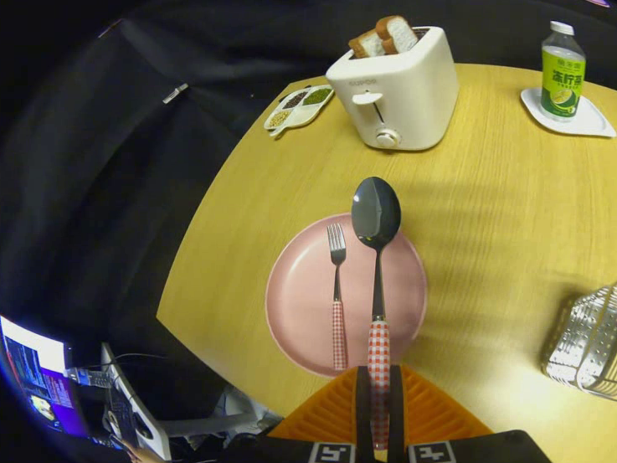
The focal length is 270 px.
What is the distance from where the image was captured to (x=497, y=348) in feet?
0.630

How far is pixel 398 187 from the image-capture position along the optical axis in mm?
348

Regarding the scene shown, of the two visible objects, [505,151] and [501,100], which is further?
[501,100]

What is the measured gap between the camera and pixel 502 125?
12.24 inches

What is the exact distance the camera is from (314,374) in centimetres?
28.6

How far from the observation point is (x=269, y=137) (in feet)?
1.990

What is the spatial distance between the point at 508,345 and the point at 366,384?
187 millimetres

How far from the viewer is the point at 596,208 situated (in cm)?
18.5

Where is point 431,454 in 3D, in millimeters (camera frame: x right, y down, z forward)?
(28, 71, 45)

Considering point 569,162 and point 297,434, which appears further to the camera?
point 569,162

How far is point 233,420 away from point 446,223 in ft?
4.863

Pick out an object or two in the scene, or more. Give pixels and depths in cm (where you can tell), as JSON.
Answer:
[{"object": "wire cutlery holder", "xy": [609, 338]}, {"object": "white squarish saucer", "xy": [585, 123], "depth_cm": 21.9}, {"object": "lit screen", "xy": [37, 370]}, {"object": "worktop", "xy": [510, 228], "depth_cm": 24.2}, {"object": "glossy cream toaster", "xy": [397, 90], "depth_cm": 26.2}, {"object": "small white divided dish", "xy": [296, 108], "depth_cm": 60.0}]

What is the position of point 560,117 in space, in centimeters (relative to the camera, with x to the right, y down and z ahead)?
(34.6, -22.1, 24.4)

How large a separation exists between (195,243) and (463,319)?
512mm

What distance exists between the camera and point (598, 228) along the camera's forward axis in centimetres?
17.6

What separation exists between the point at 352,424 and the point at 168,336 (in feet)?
3.553

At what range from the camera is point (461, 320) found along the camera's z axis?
0.227m

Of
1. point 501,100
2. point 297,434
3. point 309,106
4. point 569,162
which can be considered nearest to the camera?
point 297,434
